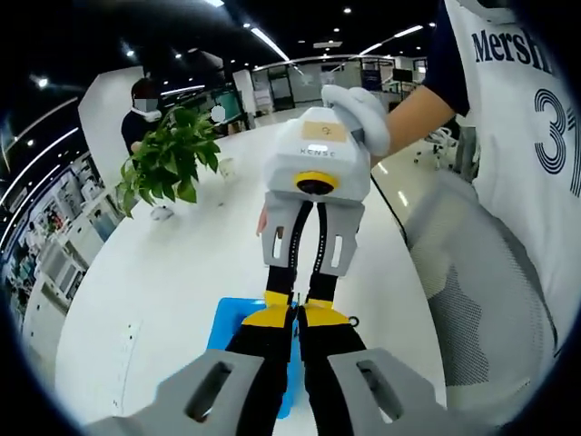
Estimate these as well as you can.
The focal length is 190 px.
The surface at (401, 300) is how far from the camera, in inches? 10.2 inches or so.
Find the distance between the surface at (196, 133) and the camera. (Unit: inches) Estimated at 17.8 inches.
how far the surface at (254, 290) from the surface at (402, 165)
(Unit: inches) About 100.4 inches, straight-line.
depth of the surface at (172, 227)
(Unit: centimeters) About 55.7 centimeters from the camera.
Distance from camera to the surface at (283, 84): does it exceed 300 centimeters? Yes.
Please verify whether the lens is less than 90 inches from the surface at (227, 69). Yes.
